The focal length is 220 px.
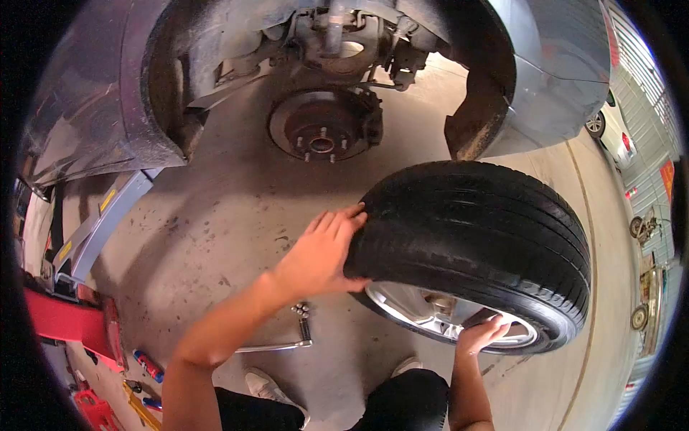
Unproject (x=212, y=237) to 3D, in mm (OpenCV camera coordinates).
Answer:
(-534, 102, 728)

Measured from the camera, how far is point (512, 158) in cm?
115.3

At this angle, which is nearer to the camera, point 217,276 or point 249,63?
point 249,63

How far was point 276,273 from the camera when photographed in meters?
0.30

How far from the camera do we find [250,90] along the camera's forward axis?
37.87 inches

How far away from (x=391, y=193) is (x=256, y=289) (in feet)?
0.83

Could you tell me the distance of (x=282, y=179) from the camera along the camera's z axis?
89.3 cm

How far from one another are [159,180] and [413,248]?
1162 mm

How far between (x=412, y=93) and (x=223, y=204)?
1296mm

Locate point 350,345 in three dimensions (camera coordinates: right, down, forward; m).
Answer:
(-0.002, 0.455, 0.653)

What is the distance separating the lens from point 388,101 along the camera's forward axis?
1.20m

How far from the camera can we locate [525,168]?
120.6 cm

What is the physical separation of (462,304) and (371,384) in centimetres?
54.5

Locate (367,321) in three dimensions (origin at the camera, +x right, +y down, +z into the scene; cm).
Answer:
(5.6, 38.4, 70.2)

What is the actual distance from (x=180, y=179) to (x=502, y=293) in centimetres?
115.3

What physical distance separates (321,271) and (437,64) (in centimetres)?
209.8

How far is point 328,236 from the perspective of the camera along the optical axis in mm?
337

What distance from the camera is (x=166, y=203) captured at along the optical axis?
74.4 cm

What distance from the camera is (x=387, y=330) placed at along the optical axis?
69.5cm
